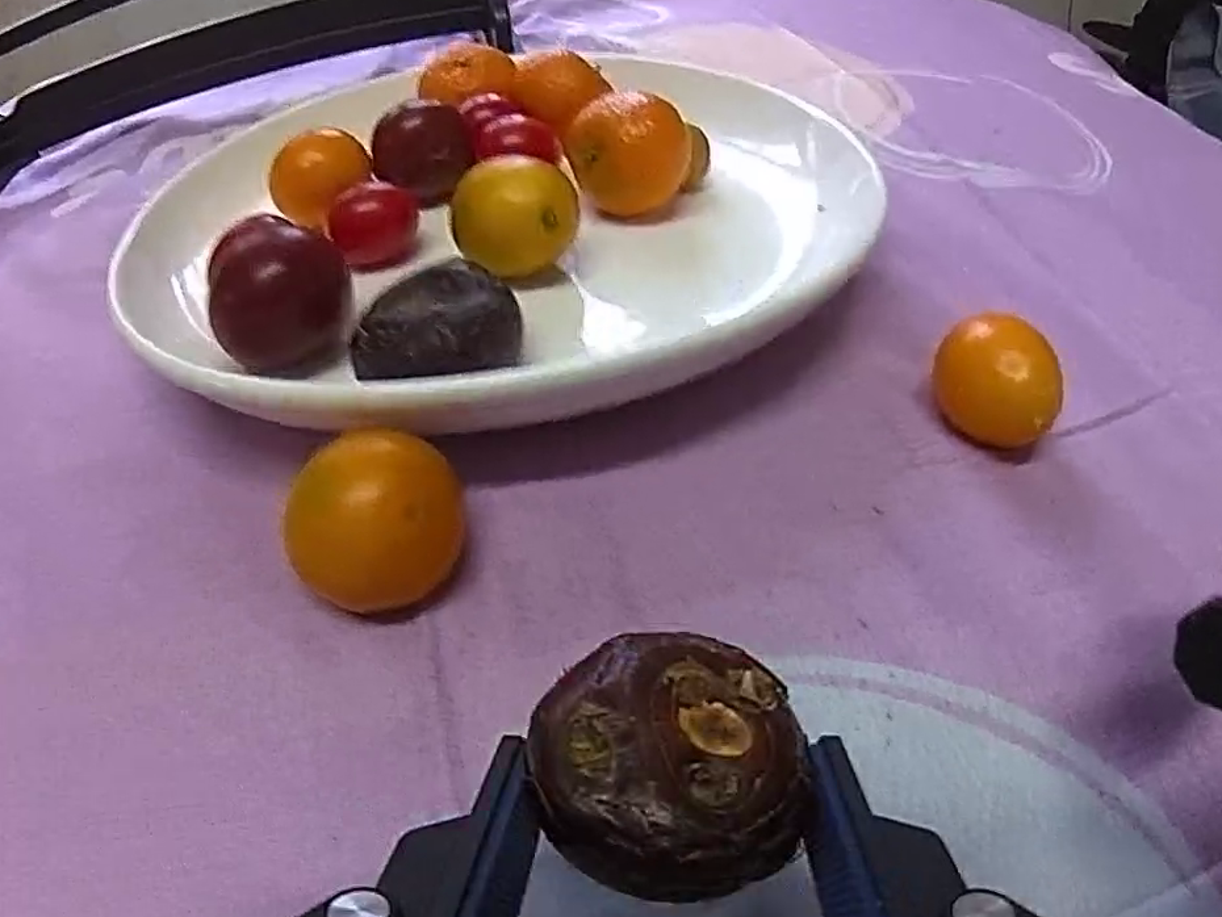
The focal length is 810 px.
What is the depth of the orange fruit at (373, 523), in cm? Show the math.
Actual span ≈ 3.6 cm
Endpoints: (373, 430), (373, 612)
Span in pixels = 612 - 430 = 182 px
Depth = focal length × actual span / span in pixels = 810 × 3.6 / 182 = 16.0 cm
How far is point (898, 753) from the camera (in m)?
0.149
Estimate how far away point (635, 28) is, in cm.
40.2
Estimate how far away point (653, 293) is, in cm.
23.1
